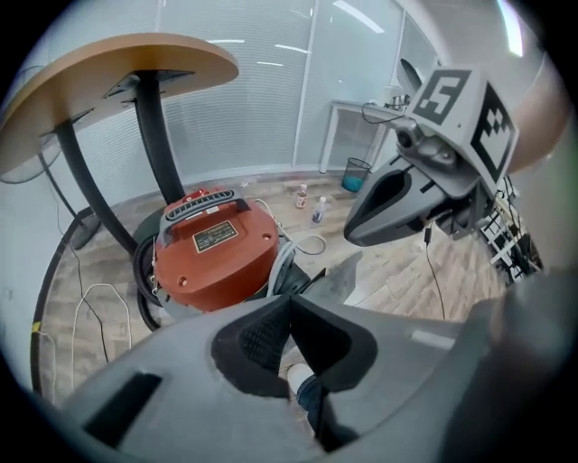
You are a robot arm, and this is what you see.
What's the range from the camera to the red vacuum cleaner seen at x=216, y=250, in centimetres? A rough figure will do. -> 16 cm
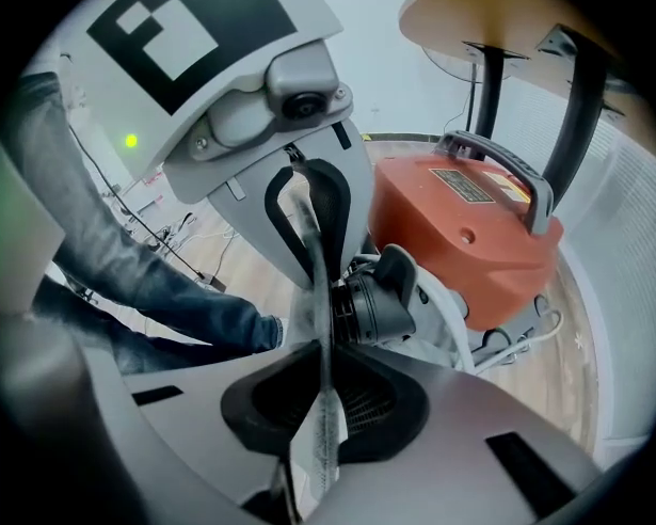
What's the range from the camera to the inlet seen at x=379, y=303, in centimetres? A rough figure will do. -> 11 cm
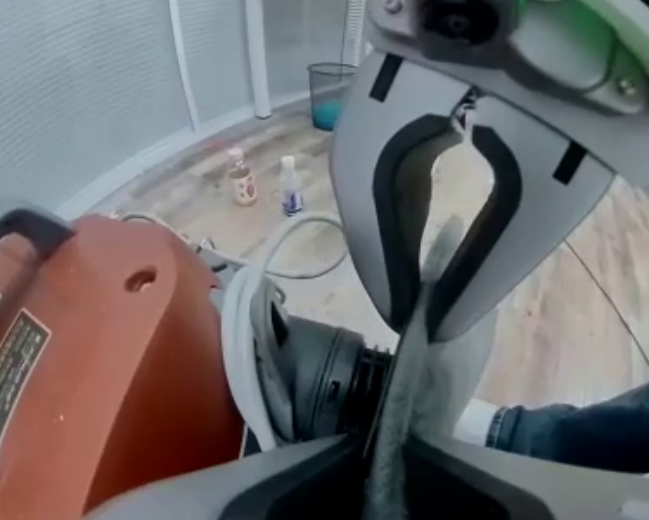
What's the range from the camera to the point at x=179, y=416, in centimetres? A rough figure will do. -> 7 cm
